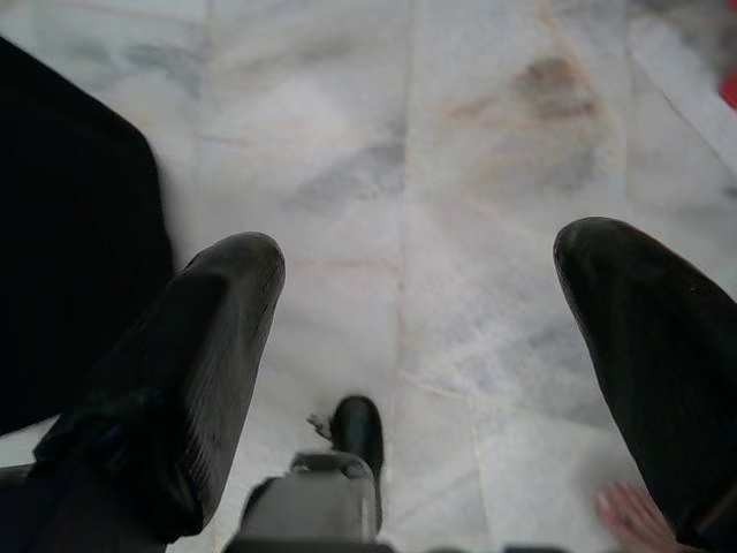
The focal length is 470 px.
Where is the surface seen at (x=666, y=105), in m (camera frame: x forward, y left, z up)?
(0.691, -0.443, 0.247)

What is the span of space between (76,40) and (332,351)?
2.175 feet

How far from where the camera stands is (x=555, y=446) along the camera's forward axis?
2.050 ft

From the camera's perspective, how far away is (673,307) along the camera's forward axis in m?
0.067

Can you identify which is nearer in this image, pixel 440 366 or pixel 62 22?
pixel 440 366

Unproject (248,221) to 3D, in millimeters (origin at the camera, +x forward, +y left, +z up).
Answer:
(701, 181, 75)

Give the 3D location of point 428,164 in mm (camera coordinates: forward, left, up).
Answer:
(690, -89, 158)

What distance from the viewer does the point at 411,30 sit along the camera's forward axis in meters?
0.706

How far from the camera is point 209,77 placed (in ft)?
2.370

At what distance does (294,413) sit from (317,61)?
0.521 meters

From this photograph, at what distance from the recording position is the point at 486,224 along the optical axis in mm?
679

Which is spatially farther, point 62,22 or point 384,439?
point 62,22

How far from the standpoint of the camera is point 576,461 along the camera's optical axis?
622 millimetres

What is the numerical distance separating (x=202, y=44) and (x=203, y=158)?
183mm

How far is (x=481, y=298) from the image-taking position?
65.5 cm

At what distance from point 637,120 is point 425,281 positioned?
39.7cm

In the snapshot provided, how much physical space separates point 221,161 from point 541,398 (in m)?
0.577

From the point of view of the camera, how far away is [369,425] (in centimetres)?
61.7

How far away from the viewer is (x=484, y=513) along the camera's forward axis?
0.620m

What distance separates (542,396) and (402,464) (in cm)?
21.2
